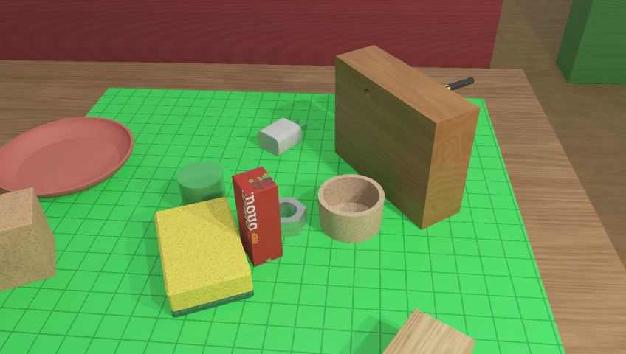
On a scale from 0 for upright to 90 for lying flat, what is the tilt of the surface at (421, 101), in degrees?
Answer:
90°
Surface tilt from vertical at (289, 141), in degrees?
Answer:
1°
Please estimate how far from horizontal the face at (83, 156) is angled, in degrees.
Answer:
0°
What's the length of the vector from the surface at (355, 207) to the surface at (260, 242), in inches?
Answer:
4.1 inches
